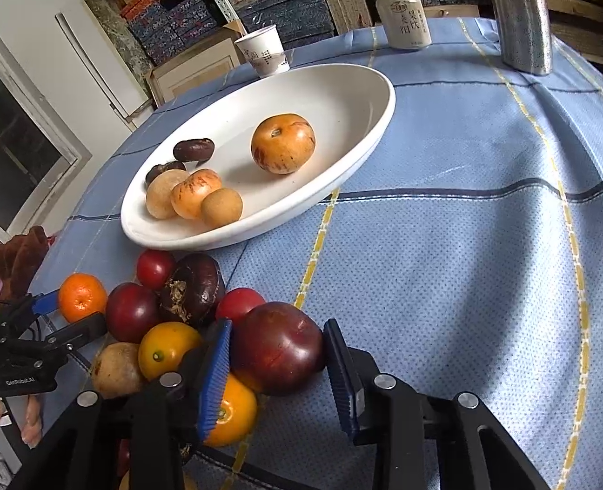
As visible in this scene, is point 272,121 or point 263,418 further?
point 272,121

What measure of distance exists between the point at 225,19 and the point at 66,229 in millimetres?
1273

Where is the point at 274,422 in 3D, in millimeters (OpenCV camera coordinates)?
(-11, 79, 110)

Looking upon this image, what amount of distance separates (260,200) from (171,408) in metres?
0.15

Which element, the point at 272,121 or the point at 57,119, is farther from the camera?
the point at 57,119

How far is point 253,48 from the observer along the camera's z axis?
36.3cm

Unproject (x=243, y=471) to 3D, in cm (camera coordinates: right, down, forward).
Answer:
(-2.4, 10.2, 9.8)

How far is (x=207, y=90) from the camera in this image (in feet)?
1.69

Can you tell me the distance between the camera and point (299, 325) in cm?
10.7

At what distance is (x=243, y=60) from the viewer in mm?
1085

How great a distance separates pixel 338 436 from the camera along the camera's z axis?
3.85 inches

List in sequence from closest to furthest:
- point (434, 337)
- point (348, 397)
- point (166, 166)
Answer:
point (348, 397), point (434, 337), point (166, 166)

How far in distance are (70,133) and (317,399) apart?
5.068 ft

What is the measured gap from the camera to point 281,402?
0.12 metres

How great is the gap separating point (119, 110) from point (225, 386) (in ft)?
5.35

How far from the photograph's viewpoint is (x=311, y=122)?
249mm

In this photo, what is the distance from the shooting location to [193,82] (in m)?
1.20
